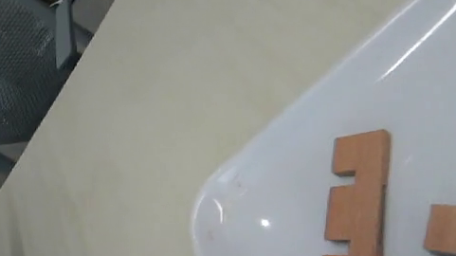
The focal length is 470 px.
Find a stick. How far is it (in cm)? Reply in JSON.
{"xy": [355, 217], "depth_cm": 20.3}
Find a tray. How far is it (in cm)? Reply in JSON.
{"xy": [448, 94], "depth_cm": 19.7}
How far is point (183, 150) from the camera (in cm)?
31.0
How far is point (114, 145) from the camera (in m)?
0.378
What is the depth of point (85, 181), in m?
0.392
